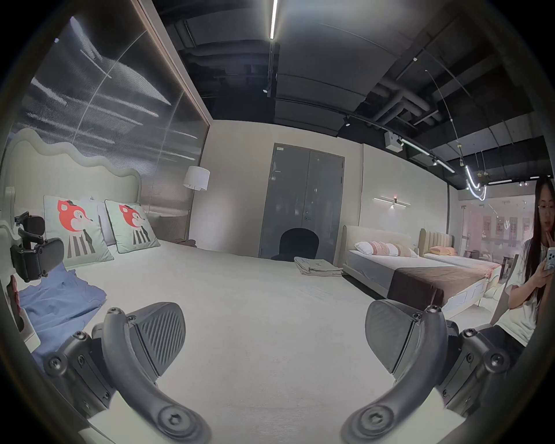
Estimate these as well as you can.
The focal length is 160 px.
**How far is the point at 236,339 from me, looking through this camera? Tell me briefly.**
0.35 m, roughly.

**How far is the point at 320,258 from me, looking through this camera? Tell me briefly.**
3.04 m, roughly.

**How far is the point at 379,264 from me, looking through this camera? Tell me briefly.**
1.80 m, roughly.

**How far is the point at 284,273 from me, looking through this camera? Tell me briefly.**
1.01 m, roughly.

